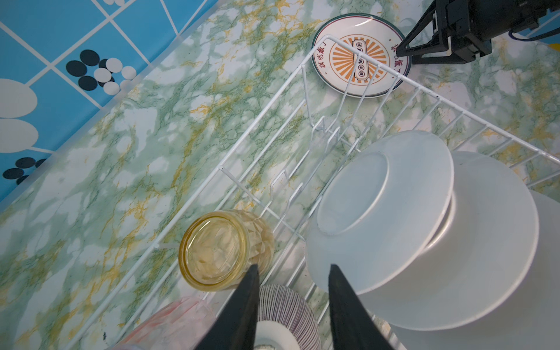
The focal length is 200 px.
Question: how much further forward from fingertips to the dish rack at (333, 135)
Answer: ~24.7 cm

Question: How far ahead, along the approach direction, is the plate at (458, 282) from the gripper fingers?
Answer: ~2.4 cm

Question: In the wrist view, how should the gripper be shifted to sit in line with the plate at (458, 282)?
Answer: right by 11.6 cm, down by 4.4 cm

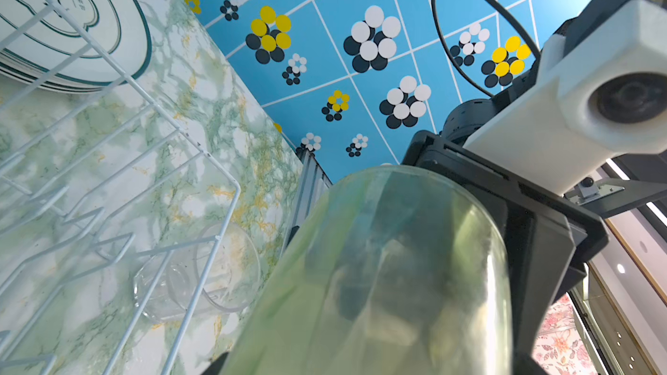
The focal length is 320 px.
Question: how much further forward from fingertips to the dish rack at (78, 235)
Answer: ~16.7 cm

